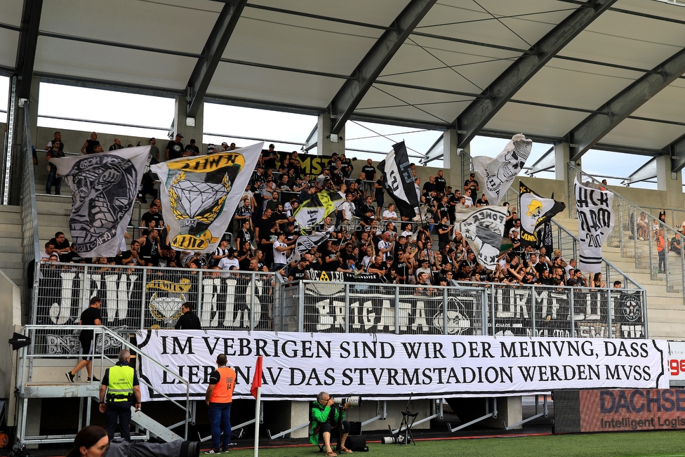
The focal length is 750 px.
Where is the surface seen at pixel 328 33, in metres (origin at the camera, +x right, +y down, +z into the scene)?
(-0.47, -6.71, 25.62)

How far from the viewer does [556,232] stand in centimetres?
2908

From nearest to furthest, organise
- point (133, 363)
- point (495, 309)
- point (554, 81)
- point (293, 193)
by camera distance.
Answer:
point (133, 363) < point (495, 309) < point (293, 193) < point (554, 81)

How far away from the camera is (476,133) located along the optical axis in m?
31.1

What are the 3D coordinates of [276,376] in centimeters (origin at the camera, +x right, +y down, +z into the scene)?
(-138, 311, 1565)

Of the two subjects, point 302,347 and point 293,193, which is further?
point 293,193

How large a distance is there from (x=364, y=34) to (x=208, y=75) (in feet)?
18.2

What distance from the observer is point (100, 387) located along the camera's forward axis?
13.1m

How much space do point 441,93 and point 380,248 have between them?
9612mm

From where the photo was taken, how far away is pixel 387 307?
17125 millimetres

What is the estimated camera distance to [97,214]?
54.3ft

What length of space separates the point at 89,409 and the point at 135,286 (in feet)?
8.84

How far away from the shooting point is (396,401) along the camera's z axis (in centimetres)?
1750

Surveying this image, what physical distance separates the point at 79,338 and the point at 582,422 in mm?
10966

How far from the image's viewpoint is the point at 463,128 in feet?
104

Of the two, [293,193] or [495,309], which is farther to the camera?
[293,193]

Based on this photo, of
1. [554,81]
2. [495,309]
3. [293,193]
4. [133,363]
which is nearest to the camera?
[133,363]

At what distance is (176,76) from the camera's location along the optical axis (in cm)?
2695

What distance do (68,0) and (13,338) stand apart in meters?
13.7

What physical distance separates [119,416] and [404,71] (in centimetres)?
1858

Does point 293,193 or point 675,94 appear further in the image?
point 675,94

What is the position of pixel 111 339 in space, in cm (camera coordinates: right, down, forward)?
(-467, 224, 1505)

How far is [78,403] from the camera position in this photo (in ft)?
52.6
